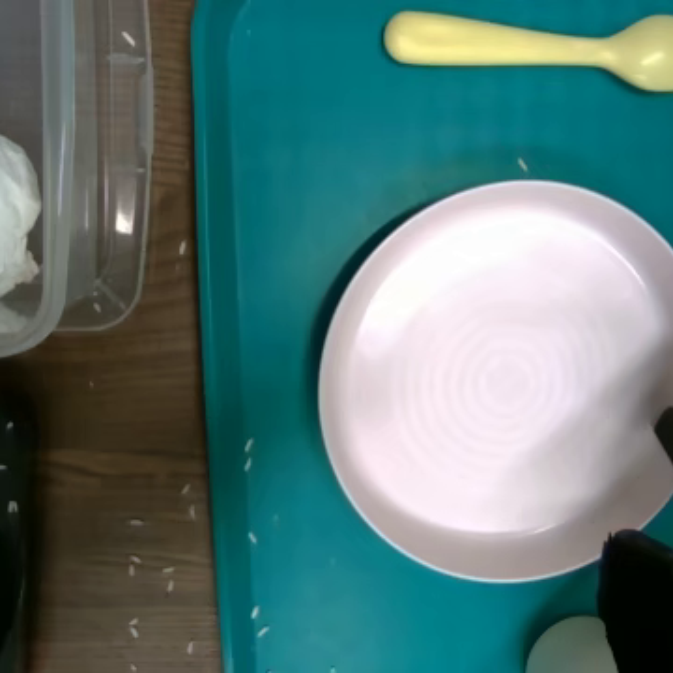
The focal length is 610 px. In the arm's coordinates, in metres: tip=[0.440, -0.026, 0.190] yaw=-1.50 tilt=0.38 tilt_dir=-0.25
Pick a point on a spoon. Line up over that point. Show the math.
Spoon: at (657, 55)
Spot straight below the gripper: (257, 371)
Gap right in the picture: about 0.182 m
Gap up in the picture: about 0.149 m
Picture right, in the arm's axes = (cos(yaw), sin(yaw)) = (cos(-1.50), sin(-1.50)) = (0.071, -0.997)
Picture up, in the arm's axes = (-sin(yaw), cos(yaw)) = (0.997, 0.071)
Move = gap right * picture right + gap up * picture up = 0.182 * (0.071, -0.997) + 0.149 * (0.997, 0.071) = (0.161, -0.171) m
Target = tip + move = (0.440, -0.026) + (0.161, -0.171) = (0.601, -0.197) m
Length of the move = sqrt(0.161^2 + (-0.171)^2) = 0.235 m
Lined up before the move (within 0.02 m)? 0.235 >= 0.02, so no
